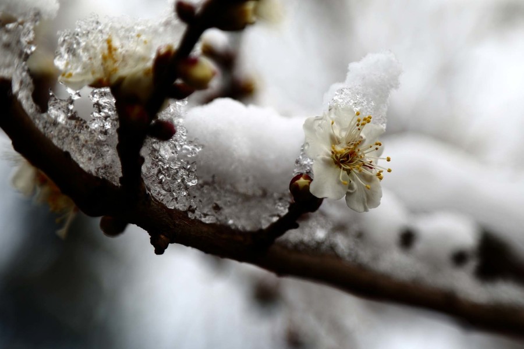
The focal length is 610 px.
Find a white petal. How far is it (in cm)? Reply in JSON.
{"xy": [328, 179], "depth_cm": 13.9}
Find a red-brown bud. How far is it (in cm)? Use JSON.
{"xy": [162, 60], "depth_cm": 13.7}
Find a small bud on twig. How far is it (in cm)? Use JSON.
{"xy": [304, 192], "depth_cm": 13.9}
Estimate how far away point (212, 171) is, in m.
0.160
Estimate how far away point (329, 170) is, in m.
0.140
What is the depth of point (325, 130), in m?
0.145
